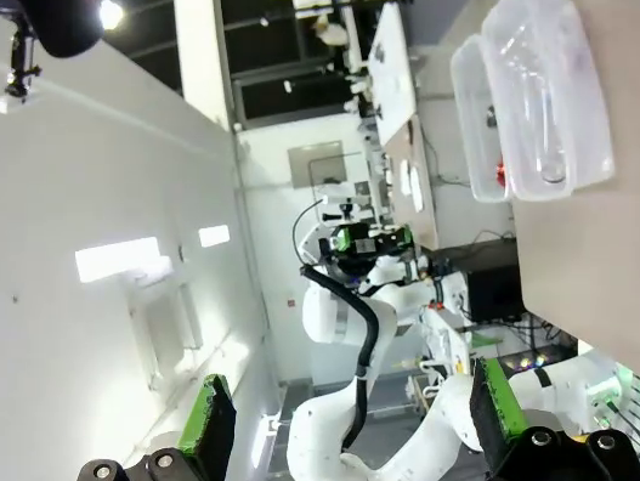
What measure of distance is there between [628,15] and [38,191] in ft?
7.53

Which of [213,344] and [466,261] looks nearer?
[466,261]

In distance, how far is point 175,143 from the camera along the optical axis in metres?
3.61

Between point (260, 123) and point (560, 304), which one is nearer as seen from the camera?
point (560, 304)

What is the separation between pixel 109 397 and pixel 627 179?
8.054ft

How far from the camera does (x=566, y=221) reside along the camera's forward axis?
2.408 feet

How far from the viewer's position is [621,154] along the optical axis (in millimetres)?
527

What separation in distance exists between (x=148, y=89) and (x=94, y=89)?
0.82 metres

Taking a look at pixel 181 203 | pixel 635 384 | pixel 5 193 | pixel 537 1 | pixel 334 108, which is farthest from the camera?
pixel 334 108

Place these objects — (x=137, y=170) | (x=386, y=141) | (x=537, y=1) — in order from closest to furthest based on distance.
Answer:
1. (x=537, y=1)
2. (x=386, y=141)
3. (x=137, y=170)

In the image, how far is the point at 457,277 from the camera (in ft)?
6.22

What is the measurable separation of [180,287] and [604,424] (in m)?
3.05

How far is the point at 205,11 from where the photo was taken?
494.1 cm

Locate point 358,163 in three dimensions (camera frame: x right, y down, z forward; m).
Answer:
(0.450, -0.905, 5.113)

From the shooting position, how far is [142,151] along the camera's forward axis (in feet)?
9.92

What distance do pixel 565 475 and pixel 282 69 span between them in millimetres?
5551

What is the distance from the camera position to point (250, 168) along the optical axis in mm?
5266

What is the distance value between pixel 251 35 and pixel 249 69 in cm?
46.7

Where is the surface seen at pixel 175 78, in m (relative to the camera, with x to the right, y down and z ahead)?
(-1.785, -2.012, 5.027)

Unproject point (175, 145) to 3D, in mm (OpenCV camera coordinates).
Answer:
(-1240, -826, 3611)

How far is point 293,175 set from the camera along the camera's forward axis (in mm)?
5228

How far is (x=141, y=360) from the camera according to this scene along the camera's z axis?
2539 mm

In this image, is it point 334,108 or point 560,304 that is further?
point 334,108
